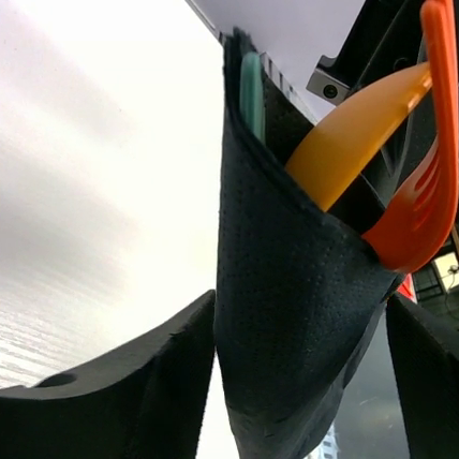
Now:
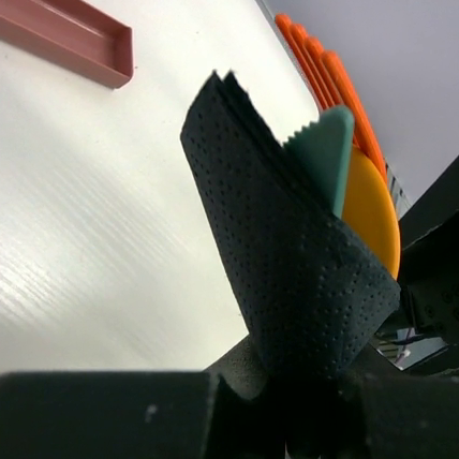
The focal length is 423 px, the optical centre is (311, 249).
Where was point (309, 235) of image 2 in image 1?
moved
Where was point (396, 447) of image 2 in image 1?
on the gripper
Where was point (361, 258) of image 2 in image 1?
moved
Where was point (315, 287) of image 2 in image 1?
moved
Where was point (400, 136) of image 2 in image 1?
[277, 23]
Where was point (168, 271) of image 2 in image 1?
[45, 216]
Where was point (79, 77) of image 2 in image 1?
out of view
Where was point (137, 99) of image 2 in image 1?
out of view
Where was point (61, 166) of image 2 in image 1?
out of view
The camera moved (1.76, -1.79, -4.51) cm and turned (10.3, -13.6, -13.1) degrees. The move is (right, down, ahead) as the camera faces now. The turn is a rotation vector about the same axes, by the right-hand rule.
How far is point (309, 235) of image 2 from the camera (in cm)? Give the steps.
Match in image 1: it moved, so can't triangulate
Estimated depth ~ 6.4 cm
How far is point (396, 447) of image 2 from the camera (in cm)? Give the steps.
Match in image 1: it moves with the camera, so can't triangulate
Estimated depth ~ 3.1 cm
